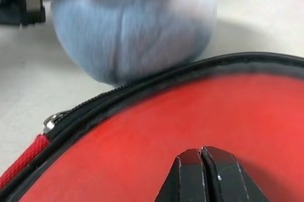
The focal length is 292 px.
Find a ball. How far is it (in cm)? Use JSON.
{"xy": [133, 12], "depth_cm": 11.4}
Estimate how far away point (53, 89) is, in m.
0.17
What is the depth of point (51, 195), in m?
0.11
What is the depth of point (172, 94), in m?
0.13
